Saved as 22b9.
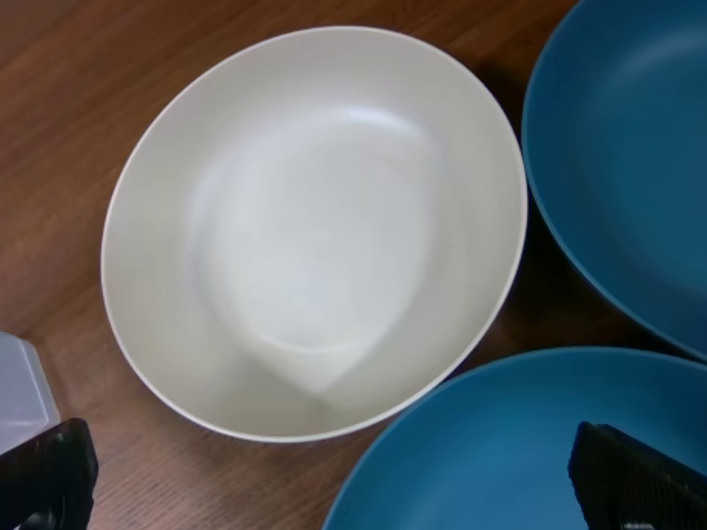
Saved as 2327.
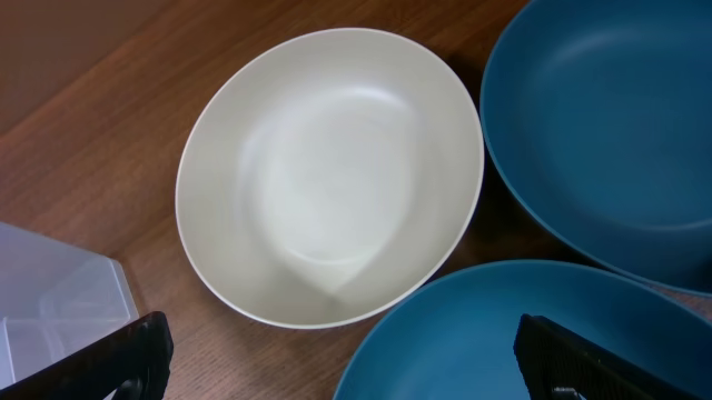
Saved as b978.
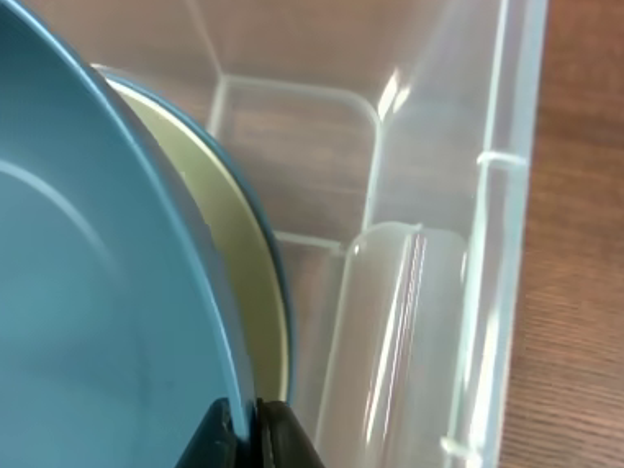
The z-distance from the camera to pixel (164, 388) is 122 mm.
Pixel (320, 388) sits 218 mm from the camera.
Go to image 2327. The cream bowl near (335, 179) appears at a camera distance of 272 mm.
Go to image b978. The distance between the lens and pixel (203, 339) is 118 mm.
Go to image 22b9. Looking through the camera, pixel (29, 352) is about 285 mm away.
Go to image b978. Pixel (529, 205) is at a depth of 236 mm.
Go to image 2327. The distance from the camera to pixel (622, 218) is 215 mm.
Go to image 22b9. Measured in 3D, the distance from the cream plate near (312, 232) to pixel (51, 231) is 185 mm.
